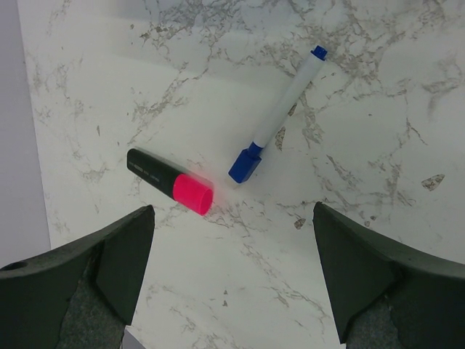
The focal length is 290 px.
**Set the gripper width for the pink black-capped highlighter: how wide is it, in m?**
0.025m

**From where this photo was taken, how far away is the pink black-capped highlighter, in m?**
0.247m

